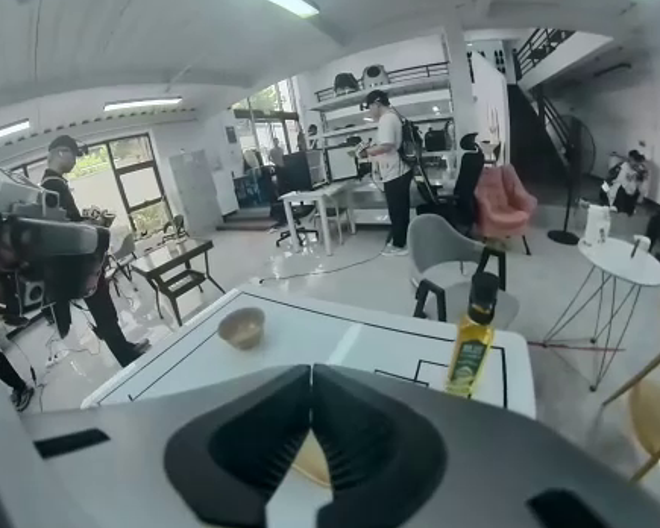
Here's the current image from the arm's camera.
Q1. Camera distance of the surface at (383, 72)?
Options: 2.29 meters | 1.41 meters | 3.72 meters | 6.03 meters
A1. 2.29 meters

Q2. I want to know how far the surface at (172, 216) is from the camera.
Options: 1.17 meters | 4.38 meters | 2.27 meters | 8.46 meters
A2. 4.38 meters

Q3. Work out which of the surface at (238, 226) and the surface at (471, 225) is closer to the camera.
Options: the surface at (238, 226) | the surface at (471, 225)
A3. the surface at (471, 225)

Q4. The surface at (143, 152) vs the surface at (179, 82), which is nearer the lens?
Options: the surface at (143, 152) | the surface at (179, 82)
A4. the surface at (179, 82)

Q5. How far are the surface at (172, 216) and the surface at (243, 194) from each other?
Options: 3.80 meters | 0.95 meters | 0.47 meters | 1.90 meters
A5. 1.90 meters

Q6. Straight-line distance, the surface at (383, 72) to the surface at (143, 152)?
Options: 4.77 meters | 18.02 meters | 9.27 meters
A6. 4.77 meters

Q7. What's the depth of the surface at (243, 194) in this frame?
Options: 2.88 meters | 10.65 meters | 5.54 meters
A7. 5.54 meters

